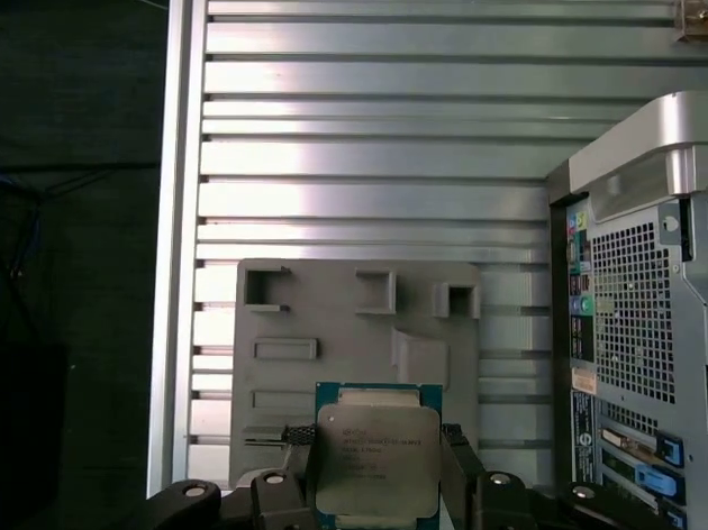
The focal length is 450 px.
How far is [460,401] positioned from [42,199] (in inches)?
48.09

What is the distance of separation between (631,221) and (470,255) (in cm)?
13.8

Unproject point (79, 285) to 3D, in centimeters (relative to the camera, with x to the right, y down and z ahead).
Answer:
(-77.8, 5.9, 124.6)

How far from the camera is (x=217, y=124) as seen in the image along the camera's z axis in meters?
0.424

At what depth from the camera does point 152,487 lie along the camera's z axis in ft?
1.283

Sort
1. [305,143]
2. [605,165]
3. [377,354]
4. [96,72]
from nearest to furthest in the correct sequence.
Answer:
[605,165] → [377,354] → [305,143] → [96,72]

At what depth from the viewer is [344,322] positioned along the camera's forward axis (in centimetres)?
39.9

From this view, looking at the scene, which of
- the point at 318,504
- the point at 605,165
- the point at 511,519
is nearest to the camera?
the point at 511,519

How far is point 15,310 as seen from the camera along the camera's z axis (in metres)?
1.220

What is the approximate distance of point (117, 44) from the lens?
1.317 metres

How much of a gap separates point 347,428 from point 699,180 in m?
0.238

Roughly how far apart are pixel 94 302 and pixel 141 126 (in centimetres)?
52.3

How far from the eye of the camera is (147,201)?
1.267 metres

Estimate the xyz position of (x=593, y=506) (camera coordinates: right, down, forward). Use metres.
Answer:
(0.055, 0.056, 0.101)

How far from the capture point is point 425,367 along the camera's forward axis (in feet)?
0.844

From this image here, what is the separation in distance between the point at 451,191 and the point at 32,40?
1.515 metres

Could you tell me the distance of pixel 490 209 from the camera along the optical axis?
16.33 inches

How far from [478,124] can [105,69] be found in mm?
1310

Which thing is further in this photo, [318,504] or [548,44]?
[548,44]

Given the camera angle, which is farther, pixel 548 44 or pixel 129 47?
pixel 129 47

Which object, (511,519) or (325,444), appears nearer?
(511,519)

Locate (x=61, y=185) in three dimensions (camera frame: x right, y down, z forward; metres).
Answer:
(-0.786, -0.213, 1.183)

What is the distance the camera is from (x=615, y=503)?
4.02 inches
